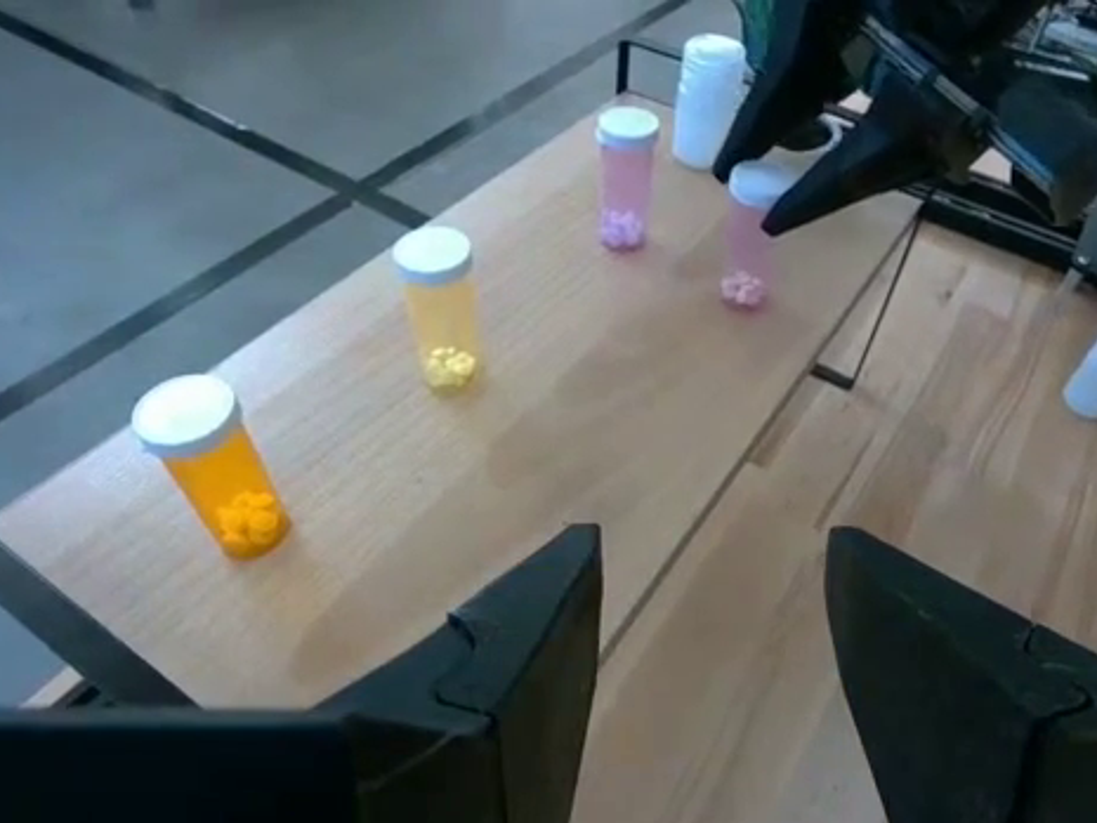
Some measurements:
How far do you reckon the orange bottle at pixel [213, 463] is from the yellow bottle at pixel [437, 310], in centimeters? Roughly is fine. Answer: 9
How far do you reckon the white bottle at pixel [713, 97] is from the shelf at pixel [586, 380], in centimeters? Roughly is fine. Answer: 18
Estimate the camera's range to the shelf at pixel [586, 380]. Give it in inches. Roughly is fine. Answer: 12
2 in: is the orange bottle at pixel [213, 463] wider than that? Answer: no
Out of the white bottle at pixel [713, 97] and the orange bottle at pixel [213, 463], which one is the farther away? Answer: white bottle
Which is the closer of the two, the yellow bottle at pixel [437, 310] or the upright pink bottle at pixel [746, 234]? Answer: yellow bottle
